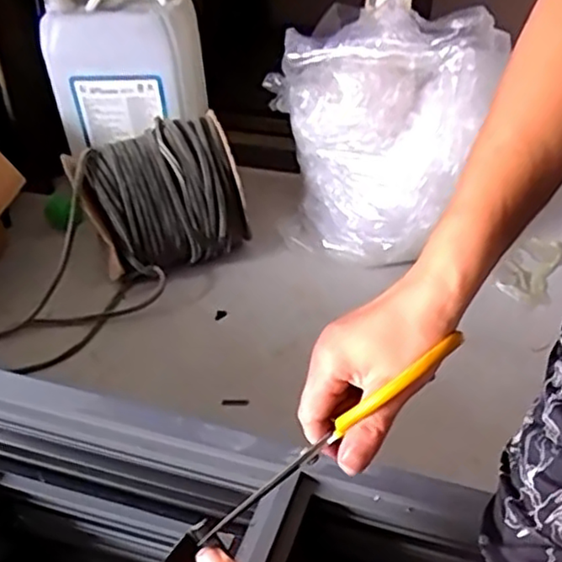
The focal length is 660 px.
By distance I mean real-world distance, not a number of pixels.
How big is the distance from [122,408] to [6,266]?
1.05m

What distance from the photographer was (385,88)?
1161 mm

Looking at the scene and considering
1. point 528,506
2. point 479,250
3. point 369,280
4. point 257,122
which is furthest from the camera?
point 257,122

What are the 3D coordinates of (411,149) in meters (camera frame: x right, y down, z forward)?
(0.230, -0.221, 1.207)

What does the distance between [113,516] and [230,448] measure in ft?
0.48

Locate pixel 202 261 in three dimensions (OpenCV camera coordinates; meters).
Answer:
(-0.159, -0.033, 1.379)

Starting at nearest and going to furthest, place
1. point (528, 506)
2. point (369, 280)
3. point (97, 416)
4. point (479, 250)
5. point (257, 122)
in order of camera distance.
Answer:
point (528, 506) → point (479, 250) → point (97, 416) → point (369, 280) → point (257, 122)

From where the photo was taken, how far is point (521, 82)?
1.358ft

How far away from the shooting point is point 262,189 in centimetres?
145.5

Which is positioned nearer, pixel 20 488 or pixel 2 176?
pixel 20 488

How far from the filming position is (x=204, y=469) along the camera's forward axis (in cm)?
53.4

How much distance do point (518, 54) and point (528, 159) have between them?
0.07 meters

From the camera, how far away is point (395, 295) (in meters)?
0.41

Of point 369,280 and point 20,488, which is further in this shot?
point 369,280

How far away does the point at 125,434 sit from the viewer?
1.805 ft

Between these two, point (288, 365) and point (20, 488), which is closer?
point (20, 488)

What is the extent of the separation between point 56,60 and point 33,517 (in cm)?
97.6

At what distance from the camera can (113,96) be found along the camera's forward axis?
55.42 inches

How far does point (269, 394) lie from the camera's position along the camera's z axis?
110.3 centimetres

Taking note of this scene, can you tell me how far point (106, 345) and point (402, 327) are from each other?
92.0 cm

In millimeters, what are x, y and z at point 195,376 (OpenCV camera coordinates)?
(-151, 172, 1162)

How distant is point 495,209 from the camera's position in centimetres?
39.7

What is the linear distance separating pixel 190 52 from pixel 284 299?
53.0 cm
